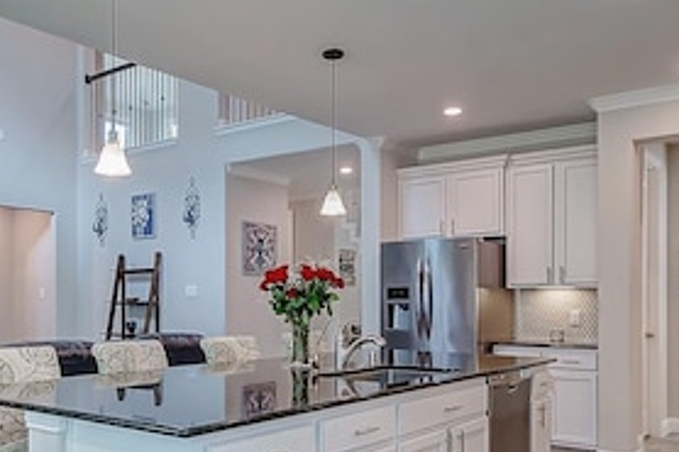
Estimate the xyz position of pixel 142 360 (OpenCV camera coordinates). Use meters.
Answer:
(-1.02, 0.69, 3.56)

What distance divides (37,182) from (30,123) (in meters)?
0.70

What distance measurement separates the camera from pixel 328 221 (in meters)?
10.2

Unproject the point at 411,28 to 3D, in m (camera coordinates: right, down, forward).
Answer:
(0.35, -0.99, 3.72)

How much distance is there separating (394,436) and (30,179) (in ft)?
22.7

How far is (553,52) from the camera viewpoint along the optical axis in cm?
413

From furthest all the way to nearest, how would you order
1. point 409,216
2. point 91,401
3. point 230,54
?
point 409,216
point 230,54
point 91,401

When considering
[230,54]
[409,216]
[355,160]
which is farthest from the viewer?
[355,160]

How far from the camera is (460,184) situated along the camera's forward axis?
612 cm

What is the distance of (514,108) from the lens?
5379 mm

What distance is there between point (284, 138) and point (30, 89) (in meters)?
3.57

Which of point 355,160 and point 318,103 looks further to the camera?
point 355,160

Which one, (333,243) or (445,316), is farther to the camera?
(333,243)

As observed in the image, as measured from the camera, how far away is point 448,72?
4.45m

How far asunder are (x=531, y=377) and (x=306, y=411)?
218 cm

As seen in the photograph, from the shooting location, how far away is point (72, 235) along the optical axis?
8.73m

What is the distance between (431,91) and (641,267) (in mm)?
2011

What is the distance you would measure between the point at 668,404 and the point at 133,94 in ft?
21.3

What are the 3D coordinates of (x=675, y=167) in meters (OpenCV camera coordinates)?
(2.73, -0.47, 6.26)

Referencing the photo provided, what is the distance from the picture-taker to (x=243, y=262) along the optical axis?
7.75m

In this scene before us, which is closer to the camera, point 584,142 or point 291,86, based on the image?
point 291,86

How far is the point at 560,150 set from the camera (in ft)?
18.7

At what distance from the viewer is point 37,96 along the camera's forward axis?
8.47 metres
